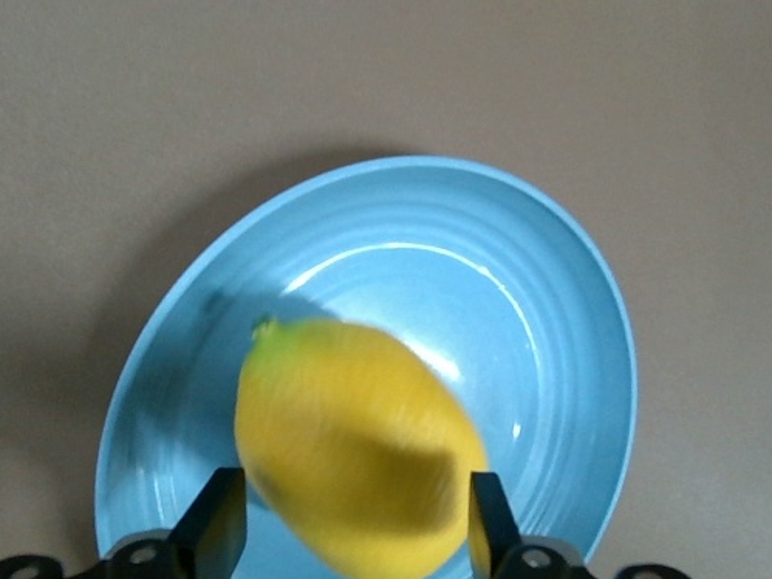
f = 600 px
What is the separation between the fingertips and the lemon at pixel (356, 445)? Answer: Approximately 28 mm
What is the separation between the fingertips and the blue plate at pixel (446, 253)? Answer: Approximately 95 mm
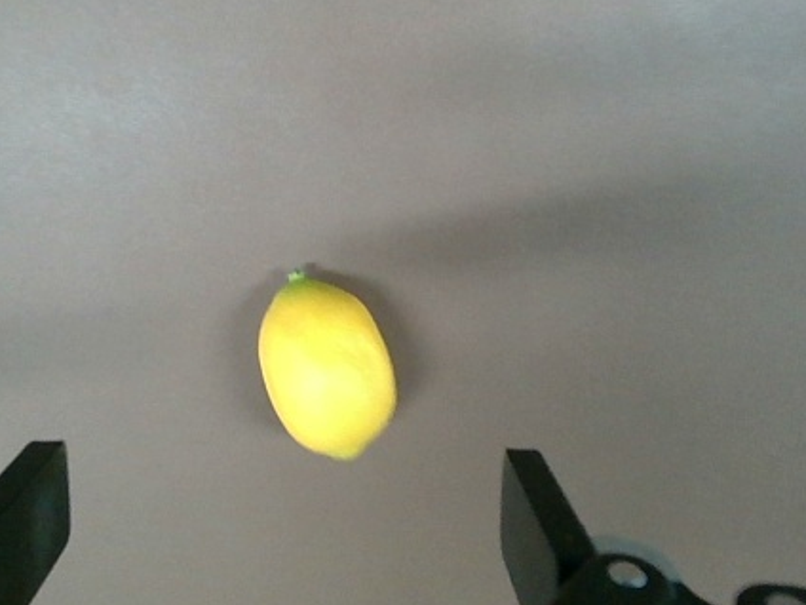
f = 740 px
What is the separation between the fingertips and the lemon at pixel (324, 360)? Answer: Approximately 180 mm
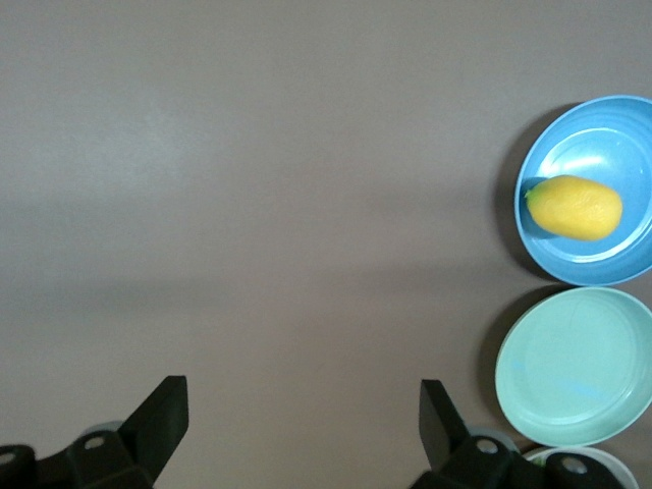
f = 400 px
What is the separation between the fingertips and the lemon at pixel (576, 208)? Answer: Approximately 335 mm
